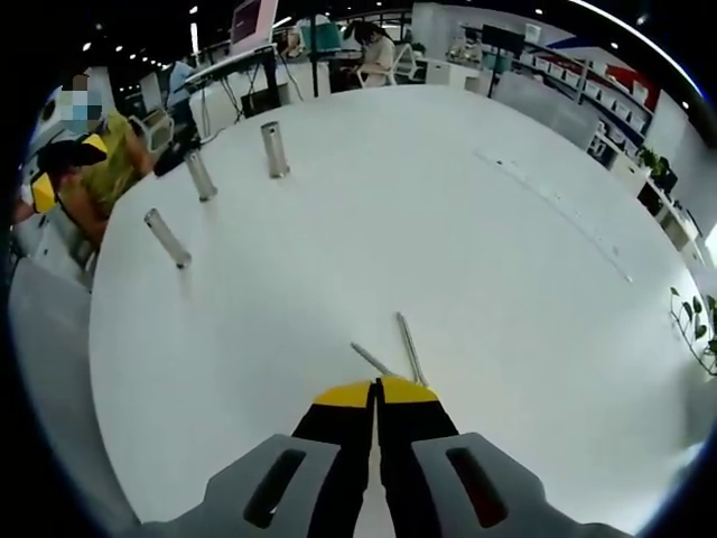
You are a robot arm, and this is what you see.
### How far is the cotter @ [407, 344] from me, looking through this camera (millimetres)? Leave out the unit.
139

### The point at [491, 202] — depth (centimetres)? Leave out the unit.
22.4

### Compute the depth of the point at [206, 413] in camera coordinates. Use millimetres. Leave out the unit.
104

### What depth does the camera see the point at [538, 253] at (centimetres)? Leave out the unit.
18.5

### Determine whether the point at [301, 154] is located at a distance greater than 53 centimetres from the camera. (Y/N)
N.

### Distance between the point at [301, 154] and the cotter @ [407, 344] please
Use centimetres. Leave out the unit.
26.7

